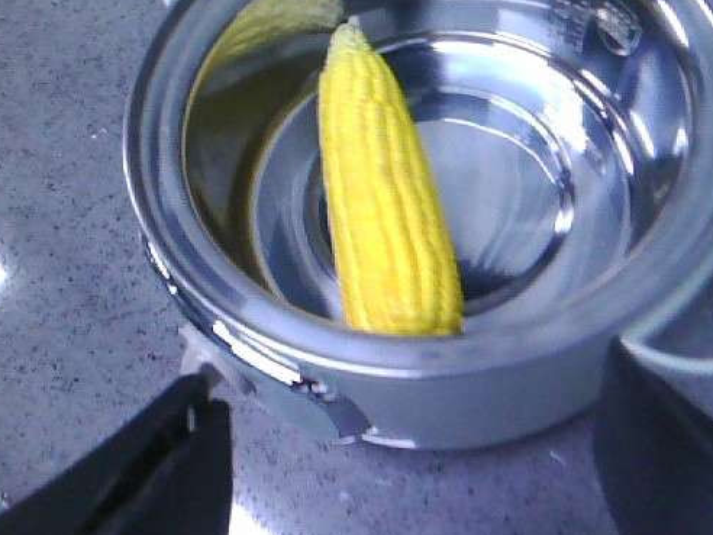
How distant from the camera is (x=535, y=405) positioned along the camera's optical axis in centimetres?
26.7

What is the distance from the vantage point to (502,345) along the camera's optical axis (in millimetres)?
229

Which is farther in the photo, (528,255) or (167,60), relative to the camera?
(528,255)

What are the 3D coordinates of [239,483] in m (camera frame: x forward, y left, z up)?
(0.357, 0.056, -0.104)

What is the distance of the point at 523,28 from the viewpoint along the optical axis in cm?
34.5

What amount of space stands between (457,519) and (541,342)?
0.471 feet

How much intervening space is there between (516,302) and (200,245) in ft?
0.481

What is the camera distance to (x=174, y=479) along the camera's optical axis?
0.318 ft

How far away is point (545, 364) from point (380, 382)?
0.053 meters

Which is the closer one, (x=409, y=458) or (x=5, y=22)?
(x=409, y=458)

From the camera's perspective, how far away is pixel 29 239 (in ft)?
1.407

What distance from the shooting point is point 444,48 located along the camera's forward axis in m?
0.369

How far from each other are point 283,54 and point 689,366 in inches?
8.91

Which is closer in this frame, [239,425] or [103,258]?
[239,425]

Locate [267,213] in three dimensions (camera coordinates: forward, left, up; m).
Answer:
(0.354, 0.044, 0.027)

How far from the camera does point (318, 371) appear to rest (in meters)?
0.241

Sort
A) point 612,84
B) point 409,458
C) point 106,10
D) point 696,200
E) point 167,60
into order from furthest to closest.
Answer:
point 106,10 → point 409,458 → point 612,84 → point 167,60 → point 696,200

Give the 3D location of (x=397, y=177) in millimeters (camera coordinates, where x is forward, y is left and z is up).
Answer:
(300, -17, 38)

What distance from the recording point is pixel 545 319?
23.3 cm

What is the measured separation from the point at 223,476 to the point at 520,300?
0.230 m

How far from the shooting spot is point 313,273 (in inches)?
13.86

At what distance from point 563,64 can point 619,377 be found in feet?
0.894

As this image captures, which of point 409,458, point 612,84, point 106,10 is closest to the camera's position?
point 612,84
